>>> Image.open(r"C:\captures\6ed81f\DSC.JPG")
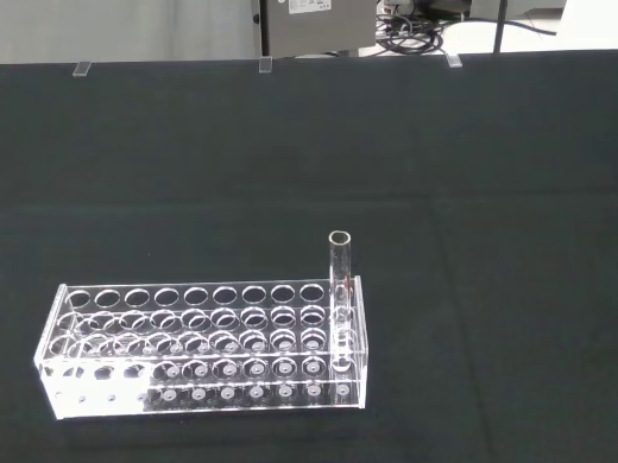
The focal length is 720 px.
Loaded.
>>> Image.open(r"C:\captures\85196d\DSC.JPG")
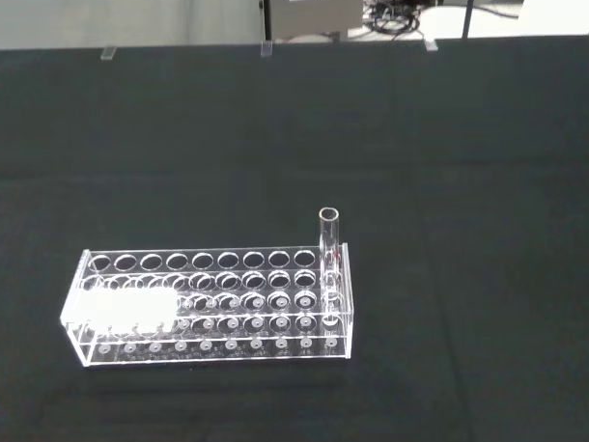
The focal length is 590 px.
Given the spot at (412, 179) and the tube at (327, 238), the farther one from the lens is the spot at (412, 179).
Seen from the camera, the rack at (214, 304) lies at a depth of 55 centimeters.
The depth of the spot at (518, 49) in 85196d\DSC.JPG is 96 centimeters.
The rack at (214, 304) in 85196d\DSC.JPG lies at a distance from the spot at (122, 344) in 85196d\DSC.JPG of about 9 centimeters.
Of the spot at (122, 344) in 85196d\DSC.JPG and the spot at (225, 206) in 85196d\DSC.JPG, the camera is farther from the spot at (225, 206) in 85196d\DSC.JPG.
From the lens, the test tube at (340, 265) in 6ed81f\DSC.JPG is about 54 centimeters away.
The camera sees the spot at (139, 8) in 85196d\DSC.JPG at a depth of 151 centimeters.
